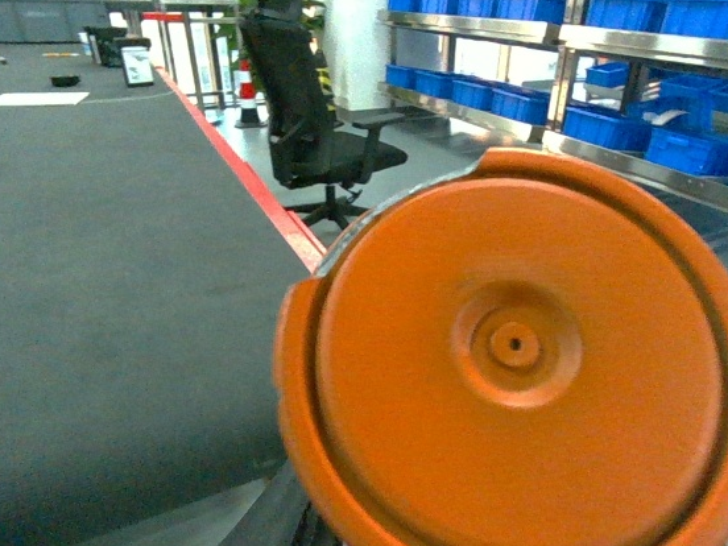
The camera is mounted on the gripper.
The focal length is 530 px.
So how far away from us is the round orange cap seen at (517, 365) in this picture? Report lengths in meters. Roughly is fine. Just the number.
0.07
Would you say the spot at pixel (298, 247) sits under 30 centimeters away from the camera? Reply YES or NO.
NO.
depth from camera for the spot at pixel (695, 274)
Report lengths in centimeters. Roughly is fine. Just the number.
6
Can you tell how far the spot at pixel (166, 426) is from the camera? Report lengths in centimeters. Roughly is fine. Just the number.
41
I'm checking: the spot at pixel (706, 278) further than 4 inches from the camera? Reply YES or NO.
NO.
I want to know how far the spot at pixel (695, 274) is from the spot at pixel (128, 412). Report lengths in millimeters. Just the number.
437
